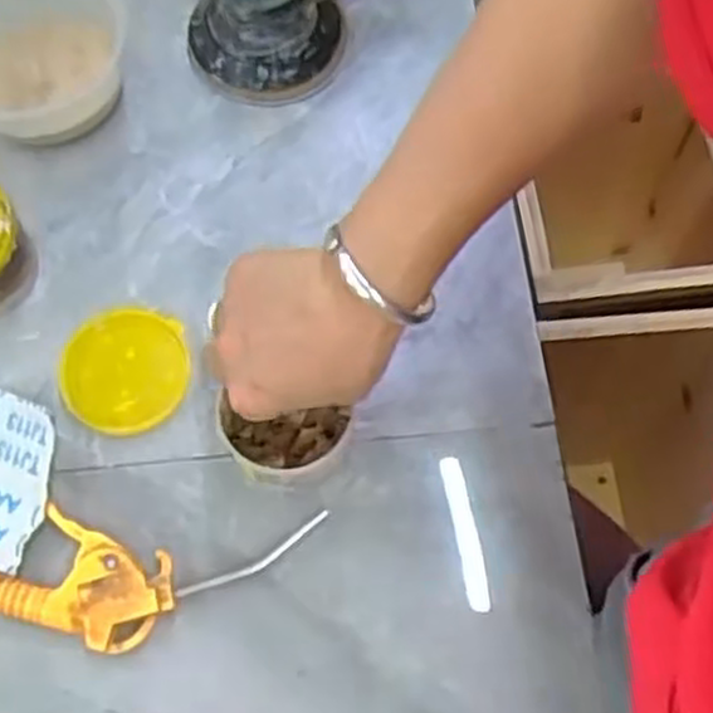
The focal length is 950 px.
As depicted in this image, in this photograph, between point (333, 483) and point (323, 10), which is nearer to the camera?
point (333, 483)

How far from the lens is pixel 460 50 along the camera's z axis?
1.260 ft

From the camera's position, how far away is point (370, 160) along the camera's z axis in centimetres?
65.7

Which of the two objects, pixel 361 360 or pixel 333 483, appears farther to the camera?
pixel 333 483

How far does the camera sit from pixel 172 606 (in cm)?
54.7

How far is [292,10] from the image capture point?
63.3 centimetres

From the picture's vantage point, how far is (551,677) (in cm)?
54.4

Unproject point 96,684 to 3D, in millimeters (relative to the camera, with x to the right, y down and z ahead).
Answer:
(-143, 179, 540)

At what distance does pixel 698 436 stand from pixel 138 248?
2.044 ft

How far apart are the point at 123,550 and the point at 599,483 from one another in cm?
80.6

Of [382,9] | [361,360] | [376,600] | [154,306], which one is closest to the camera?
[361,360]

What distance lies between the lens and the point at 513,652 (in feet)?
1.798

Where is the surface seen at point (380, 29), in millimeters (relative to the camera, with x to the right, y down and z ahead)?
(18, -242, 687)

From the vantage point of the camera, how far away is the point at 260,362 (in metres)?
0.466

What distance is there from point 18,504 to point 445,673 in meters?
0.264

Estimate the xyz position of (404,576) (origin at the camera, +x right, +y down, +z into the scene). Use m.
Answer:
(0.027, 0.125, 0.563)

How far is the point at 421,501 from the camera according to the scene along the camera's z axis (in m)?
0.574

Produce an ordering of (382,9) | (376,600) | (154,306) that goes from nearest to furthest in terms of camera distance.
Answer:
(376,600) < (154,306) < (382,9)

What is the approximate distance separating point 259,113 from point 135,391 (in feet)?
0.720

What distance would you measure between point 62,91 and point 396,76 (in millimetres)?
241

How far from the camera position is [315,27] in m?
0.665

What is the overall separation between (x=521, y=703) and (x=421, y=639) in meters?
0.062

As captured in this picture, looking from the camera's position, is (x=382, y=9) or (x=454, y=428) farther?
(x=382, y=9)
